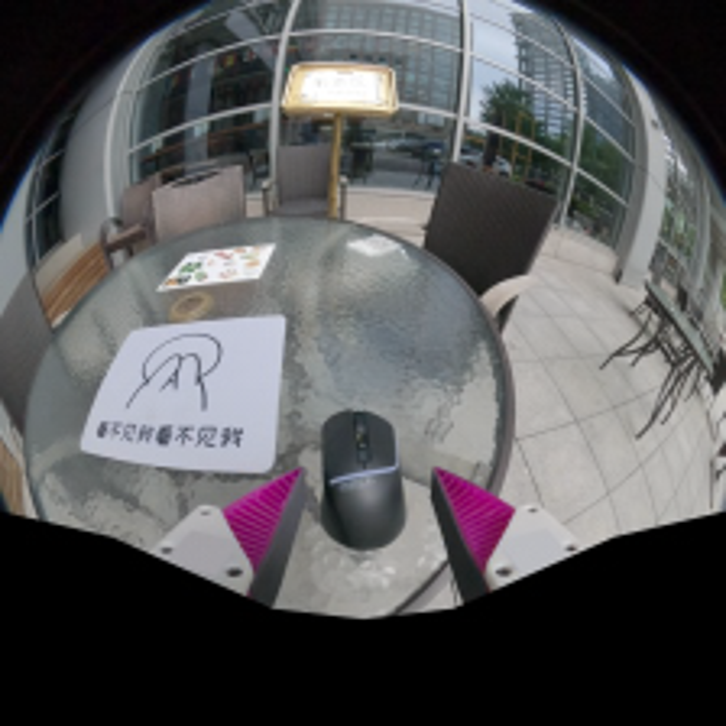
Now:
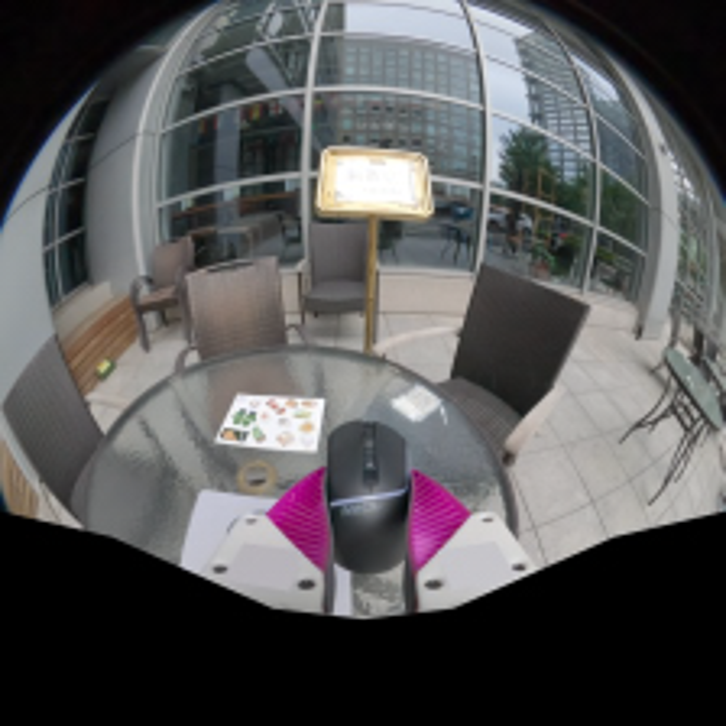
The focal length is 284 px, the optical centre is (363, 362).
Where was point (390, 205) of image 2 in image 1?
[355, 104]
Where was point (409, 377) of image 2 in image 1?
[368, 231]
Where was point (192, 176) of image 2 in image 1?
[163, 123]
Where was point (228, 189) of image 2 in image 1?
[198, 125]
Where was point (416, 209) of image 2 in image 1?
[381, 106]
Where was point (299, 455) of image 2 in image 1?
[240, 283]
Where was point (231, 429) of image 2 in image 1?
[175, 278]
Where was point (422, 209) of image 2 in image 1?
[387, 106]
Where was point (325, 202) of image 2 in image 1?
[291, 103]
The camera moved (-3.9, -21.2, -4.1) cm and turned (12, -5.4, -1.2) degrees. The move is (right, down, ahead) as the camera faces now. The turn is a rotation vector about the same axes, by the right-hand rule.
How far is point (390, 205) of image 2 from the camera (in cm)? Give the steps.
In image 1: (355, 104)
Lens distortion: too large to triangulate
Estimated depth ≈ 92.1 cm
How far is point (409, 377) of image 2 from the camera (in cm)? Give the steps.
In image 1: (368, 231)
Lens distortion: too large to triangulate
Estimated depth ≈ 70.6 cm
